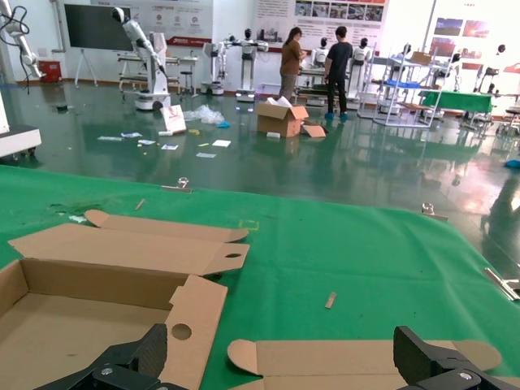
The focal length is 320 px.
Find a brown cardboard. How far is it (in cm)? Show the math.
Position in the image: (112, 223)
Edge pixels: (86, 217), (243, 238)
Apparent size = √((243 − 86)² + (238 − 217)²) = 158 px
True size ≈ 29.5 cm
Depth = focal length × true size / apparent size = 320 × 29.5 / 158 = 59.7 cm
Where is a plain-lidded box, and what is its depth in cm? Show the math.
Position in the image: (279, 119)
Edge pixels: (258, 119), (301, 122)
Apparent size = √((301 − 258)² + (122 − 119)²) = 43 px
True size ≈ 60.2 cm
Depth = focal length × true size / apparent size = 320 × 60.2 / 43 = 448.0 cm
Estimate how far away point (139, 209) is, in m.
0.659
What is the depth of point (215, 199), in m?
0.728
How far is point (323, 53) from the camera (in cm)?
552.8
